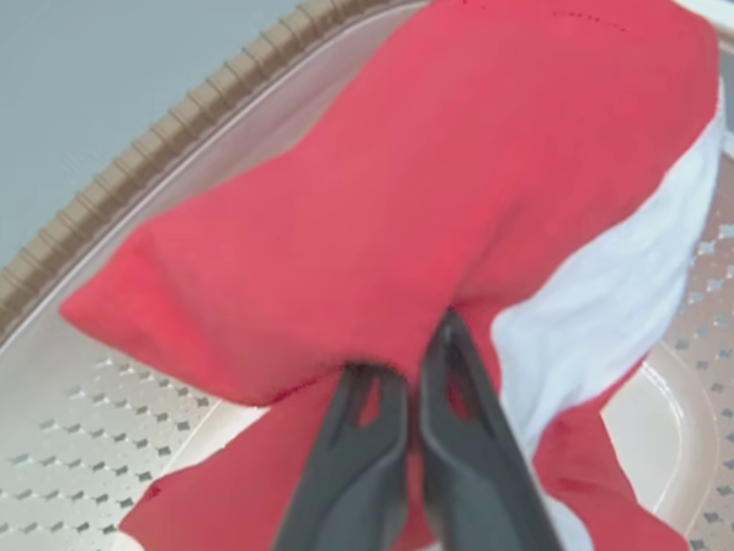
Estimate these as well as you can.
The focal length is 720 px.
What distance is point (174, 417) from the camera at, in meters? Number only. 0.287
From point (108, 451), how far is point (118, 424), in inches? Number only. 0.5
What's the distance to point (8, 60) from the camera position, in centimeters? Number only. 39.2
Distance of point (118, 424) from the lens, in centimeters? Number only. 25.6
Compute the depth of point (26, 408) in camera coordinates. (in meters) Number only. 0.212
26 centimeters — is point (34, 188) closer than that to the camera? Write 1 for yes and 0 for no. 0
